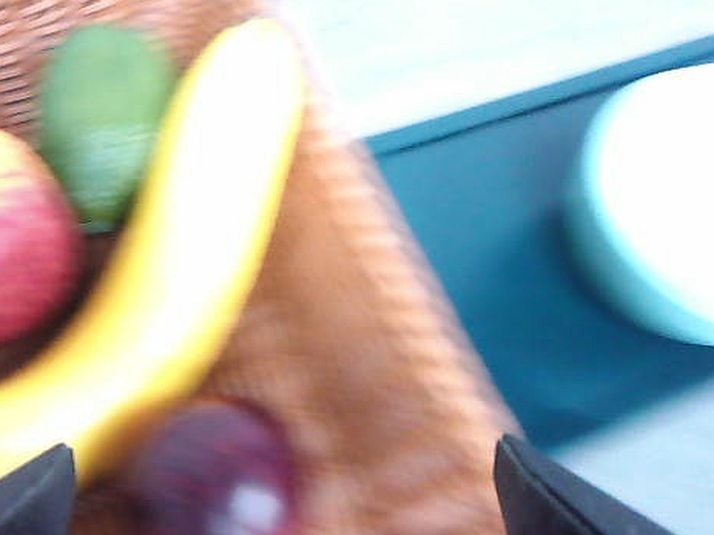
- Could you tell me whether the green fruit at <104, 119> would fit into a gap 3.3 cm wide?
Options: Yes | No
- No
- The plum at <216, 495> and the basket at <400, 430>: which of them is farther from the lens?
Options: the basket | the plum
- the basket
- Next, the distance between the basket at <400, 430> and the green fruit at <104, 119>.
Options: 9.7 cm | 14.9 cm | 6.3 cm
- 14.9 cm
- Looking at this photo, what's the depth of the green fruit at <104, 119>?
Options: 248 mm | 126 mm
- 248 mm
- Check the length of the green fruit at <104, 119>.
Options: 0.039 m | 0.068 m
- 0.068 m
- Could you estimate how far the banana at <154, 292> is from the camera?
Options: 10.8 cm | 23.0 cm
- 23.0 cm
